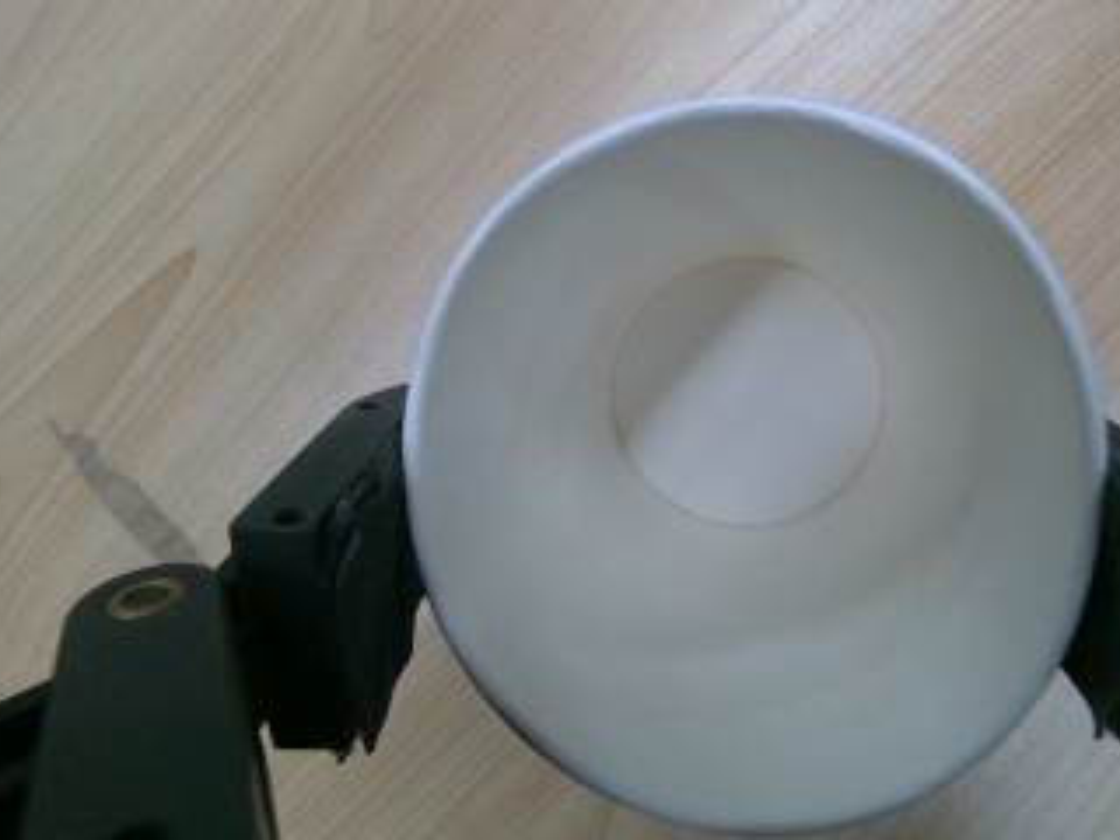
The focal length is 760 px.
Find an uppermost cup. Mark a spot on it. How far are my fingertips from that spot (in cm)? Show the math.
Where the fingertips would meet: at (694, 470), depth: about 11.4 cm
Uppermost cup: at (757, 421), depth: about 15.3 cm
Ahead = object depth - fingertip depth = 15.3 - 11.4 = 3.9 cm
Right of the fingertips: about 1.6 cm
Down from the fingertips: about -0.7 cm
Straight-line distance = sqrt(ahead^2 + right^2 + down^2) = sqrt(3.9^2 + 1.6^2 + (-0.7)^2) = 4.3 cm
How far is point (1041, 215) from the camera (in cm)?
15.6
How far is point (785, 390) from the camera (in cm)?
15.1
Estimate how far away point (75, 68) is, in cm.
17.5
